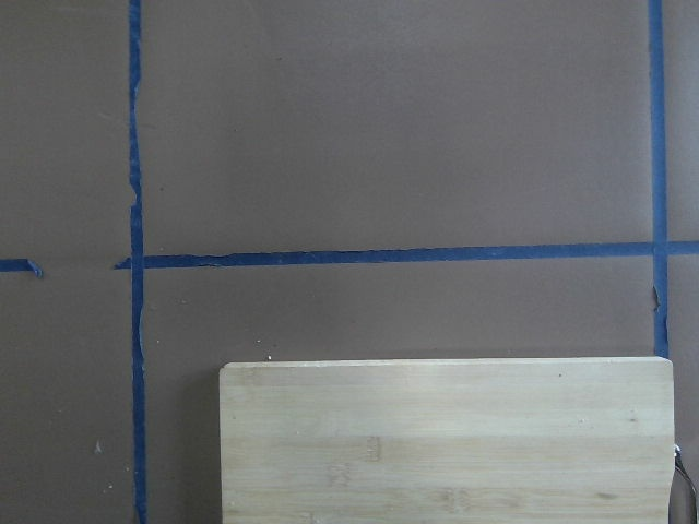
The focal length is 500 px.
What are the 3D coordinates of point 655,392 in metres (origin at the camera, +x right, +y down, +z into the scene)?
(0.227, 0.098, 0.373)

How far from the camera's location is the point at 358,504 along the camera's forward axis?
14.84 inches

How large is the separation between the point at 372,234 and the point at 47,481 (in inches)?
13.03

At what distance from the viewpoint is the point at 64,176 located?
0.410 meters

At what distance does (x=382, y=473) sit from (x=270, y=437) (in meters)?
0.089

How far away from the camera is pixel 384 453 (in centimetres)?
37.8

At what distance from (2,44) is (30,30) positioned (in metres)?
0.026

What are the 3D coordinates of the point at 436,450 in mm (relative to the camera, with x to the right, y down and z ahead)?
(65, 142, 377)

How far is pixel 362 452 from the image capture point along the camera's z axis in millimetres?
379

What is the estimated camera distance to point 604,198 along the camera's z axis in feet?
1.274

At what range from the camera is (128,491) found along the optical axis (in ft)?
1.322

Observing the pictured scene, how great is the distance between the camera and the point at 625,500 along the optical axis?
37.2 centimetres

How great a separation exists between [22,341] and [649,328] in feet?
1.631

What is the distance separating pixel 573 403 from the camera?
0.375 meters

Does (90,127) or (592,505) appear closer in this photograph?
(592,505)

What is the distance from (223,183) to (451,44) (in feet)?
0.694

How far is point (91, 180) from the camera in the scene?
40.9 centimetres

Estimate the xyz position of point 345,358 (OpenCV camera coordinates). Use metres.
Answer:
(-0.003, 0.077, 0.396)

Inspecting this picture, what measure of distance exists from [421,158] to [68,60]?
0.299 m

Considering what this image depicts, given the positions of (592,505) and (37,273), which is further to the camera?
(37,273)
